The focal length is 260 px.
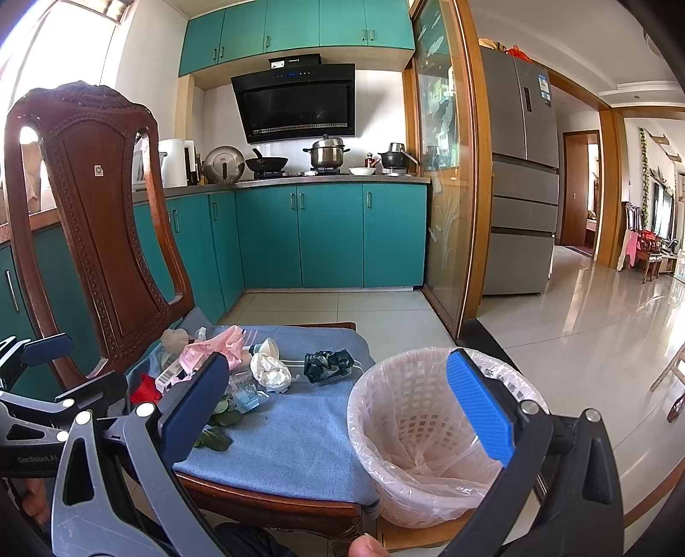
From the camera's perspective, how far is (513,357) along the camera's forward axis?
104.2cm

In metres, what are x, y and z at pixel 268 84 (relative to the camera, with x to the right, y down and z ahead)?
(-0.509, -1.380, 1.468)

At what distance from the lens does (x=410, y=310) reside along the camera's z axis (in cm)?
156.6

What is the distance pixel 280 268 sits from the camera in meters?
1.773

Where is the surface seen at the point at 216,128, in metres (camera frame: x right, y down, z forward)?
(-1.079, -1.314, 1.873)

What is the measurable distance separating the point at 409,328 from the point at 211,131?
2.235 m

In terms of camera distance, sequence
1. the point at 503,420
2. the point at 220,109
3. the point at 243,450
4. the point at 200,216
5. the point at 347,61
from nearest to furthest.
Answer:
the point at 503,420 → the point at 243,450 → the point at 200,216 → the point at 347,61 → the point at 220,109

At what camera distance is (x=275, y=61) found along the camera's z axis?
144.7 centimetres

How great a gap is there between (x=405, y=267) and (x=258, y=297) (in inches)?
40.59

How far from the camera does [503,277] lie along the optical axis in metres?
1.594

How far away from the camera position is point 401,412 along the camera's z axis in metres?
0.383

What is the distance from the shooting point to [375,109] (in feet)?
6.105

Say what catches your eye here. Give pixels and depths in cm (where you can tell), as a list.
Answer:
- white mesh basket [428,429]
- cushion [300,429]: 31.5 cm
- white paper [270,371]: 38.4 cm

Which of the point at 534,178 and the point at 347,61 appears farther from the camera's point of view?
the point at 347,61

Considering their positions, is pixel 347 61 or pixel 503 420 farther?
pixel 347 61

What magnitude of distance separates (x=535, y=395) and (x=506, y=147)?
5.415 feet

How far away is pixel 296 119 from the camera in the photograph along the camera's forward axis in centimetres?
176.9

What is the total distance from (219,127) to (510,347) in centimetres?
266.9
